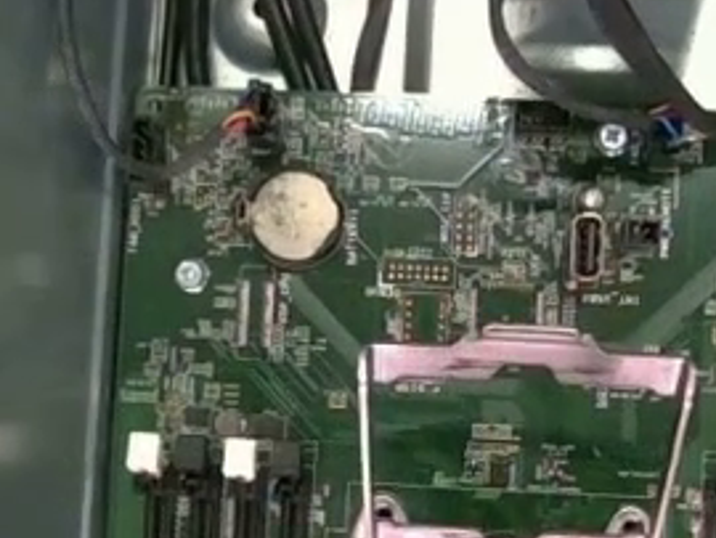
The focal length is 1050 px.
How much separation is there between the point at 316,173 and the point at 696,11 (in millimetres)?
101

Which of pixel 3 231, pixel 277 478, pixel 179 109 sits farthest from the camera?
pixel 179 109

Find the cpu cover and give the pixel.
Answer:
(526, 361)

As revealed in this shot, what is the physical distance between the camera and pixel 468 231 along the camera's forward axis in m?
0.240

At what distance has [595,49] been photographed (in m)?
0.256

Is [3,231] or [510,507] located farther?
[510,507]

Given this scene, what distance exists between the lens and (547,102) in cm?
24.1

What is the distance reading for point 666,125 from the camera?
0.218m

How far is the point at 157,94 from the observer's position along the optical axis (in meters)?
0.254

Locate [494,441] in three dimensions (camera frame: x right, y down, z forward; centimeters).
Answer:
(3.1, 3.9, 23.3)

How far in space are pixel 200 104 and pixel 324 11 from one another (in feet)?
0.137

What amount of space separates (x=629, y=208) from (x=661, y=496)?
65 millimetres

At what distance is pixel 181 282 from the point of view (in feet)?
0.800

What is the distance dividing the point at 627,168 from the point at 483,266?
0.040 metres

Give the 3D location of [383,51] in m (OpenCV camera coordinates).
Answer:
(0.007, -0.053, 0.263)

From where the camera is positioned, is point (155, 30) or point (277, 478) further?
point (155, 30)

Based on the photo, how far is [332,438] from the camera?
0.777ft

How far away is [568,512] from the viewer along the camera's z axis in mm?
229
